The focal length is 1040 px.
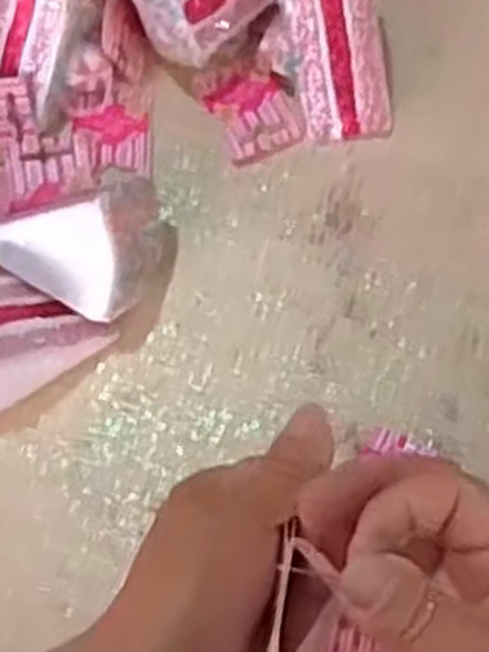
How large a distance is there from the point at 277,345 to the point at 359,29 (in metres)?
0.180

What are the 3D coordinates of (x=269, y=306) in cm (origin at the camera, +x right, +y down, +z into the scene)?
(1.5, -1.1, 58.7)

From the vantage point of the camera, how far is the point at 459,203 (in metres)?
0.591

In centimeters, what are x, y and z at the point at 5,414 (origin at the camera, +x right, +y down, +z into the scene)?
(-12.7, 4.8, 57.5)

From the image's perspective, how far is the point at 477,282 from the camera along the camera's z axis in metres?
0.571

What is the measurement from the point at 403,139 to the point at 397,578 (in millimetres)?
373

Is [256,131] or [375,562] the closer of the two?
[375,562]

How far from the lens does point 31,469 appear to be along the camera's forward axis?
1.894 ft

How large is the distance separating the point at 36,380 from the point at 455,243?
0.797ft

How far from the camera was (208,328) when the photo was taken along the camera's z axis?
0.587 m

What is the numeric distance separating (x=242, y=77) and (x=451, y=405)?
230mm

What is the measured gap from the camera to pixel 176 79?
2.040ft

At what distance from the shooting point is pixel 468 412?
551 millimetres

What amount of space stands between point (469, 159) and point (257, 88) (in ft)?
0.433

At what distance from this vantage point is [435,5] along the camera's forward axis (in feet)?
2.099

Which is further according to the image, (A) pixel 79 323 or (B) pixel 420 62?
(B) pixel 420 62

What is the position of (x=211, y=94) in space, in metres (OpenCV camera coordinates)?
(-0.019, -0.137, 0.623)

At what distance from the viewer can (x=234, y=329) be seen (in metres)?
0.586

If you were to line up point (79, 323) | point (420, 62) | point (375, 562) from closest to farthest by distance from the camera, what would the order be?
1. point (375, 562)
2. point (79, 323)
3. point (420, 62)

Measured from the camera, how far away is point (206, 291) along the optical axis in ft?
1.938

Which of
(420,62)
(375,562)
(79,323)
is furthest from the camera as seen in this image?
(420,62)

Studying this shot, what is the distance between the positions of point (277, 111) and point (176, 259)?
10.6 cm
